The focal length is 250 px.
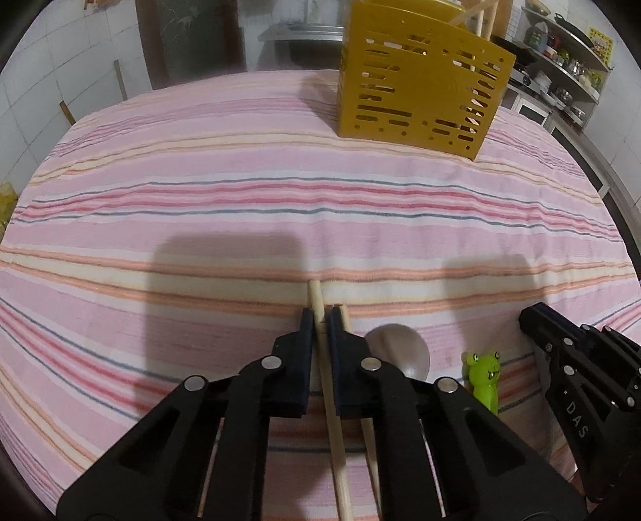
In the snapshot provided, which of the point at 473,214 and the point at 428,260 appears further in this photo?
the point at 473,214

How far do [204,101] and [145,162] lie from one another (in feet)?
0.404

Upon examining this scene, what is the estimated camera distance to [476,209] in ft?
0.549

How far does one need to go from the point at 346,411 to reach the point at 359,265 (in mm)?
85

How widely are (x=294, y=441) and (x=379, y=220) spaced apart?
135 mm

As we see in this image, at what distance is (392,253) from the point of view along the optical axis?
0.466ft

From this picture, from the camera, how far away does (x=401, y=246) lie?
0.145m

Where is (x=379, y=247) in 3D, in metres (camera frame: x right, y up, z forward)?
(0.035, 0.005, 0.144)

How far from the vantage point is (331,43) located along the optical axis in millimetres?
677

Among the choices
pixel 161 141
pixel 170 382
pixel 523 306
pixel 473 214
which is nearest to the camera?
pixel 170 382

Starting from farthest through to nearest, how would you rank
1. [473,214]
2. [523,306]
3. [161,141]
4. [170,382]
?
[161,141] > [473,214] > [523,306] > [170,382]

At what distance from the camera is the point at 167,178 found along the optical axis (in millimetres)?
168

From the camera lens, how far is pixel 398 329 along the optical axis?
0.117 metres

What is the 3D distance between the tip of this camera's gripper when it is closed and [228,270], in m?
0.058

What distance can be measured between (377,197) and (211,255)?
0.378 feet

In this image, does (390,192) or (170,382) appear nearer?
(170,382)

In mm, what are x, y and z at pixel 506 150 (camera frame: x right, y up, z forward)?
(240, 136, 231)

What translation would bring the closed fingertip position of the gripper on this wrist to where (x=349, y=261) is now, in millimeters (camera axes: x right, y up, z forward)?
(16, 31, 8)

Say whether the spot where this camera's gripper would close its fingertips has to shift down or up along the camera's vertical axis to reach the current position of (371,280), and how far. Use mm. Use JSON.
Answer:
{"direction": "up", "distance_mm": 21}

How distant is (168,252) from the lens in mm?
135

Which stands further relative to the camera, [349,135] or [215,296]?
[349,135]

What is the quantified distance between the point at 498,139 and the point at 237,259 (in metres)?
0.346

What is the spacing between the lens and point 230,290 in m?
0.126

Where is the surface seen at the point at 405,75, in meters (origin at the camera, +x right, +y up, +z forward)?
(0.069, 0.146, 0.153)

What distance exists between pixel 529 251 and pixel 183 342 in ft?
0.826

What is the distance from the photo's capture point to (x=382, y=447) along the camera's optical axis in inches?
1.82

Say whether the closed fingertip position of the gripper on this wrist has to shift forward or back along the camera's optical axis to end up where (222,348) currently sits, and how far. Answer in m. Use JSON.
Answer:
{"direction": "back", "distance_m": 0.021}
